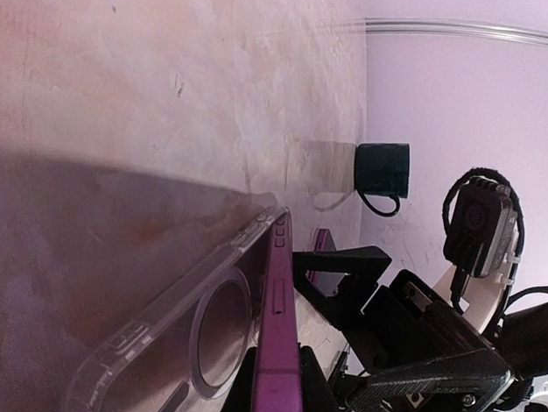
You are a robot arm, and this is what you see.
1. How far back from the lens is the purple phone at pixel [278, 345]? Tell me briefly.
Close to 7.4 centimetres.
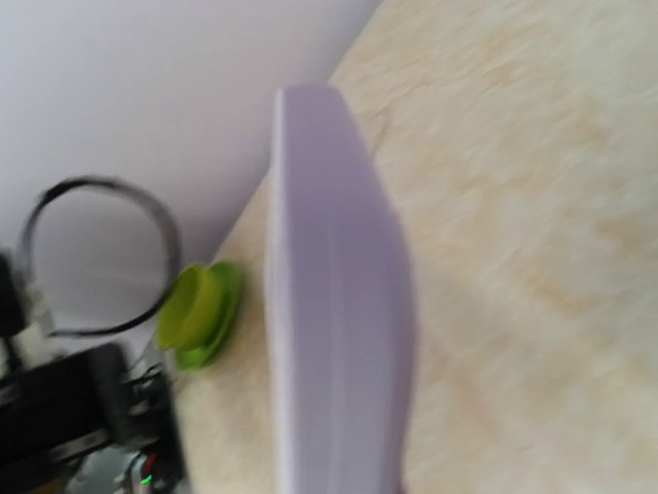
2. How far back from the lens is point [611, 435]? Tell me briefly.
Close to 24.2 centimetres.
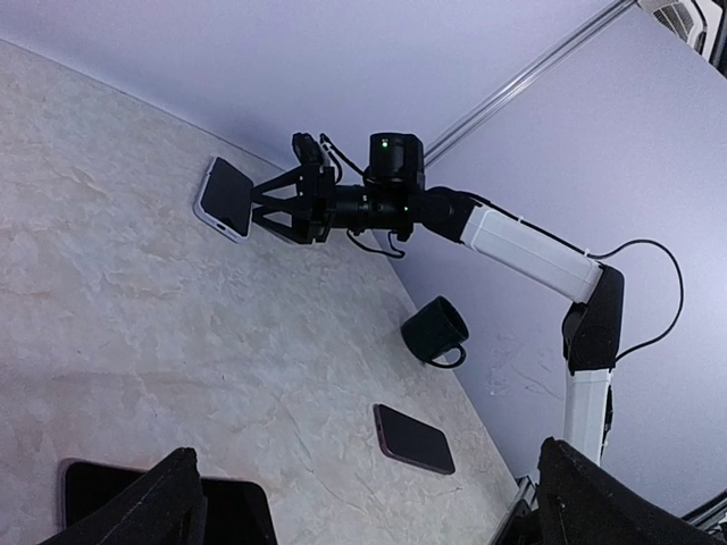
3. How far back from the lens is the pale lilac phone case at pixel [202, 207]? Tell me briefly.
Close to 42.5 centimetres.
